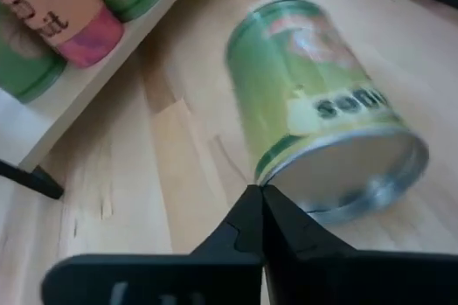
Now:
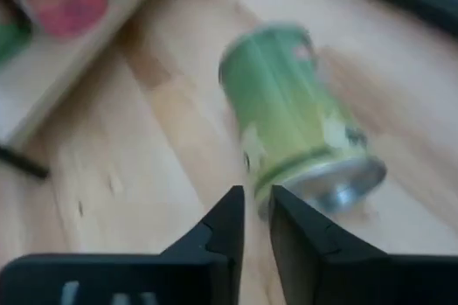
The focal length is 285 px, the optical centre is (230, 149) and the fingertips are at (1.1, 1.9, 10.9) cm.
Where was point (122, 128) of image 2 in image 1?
[125, 150]
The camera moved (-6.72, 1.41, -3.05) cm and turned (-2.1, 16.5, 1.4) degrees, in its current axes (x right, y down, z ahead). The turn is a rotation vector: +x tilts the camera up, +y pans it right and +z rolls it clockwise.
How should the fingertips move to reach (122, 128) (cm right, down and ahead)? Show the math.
Match in image 1: (125, 150)
Lens distortion: small
With the camera's turn undone = (125, 150) rotated by (2.1, -16.5, -1.4) degrees = (17, 143)
Disparity in x = 17 - 122 = -105 px
Pixels from centre = 17 - 230 = -213 px
Depth = (focal length * move right - pixels from centre * move ahead) / disparity = (285 * (-6.72) - (-213) * (-3.05)) / (-105) = (-1915.2 - 649.65) / (-105) = -2564.85 / (-105) = 24.4 cm
Right of the camera = (x - centre x) * depth / focal length = (122 - 230) * 24.4 / 285 = -9.2 cm
Down from the camera = (y - centre y) * depth / focal length = (128 - 149) * 24.4 / 285 = -1.8 cm
Offset = (right, down, depth) - fingertips = (-9.2, -1.8, 24.4) - (1.1, 1.9, 10.9) = (-10.3, -3.7, 13.5) cm
Between the fingers? no
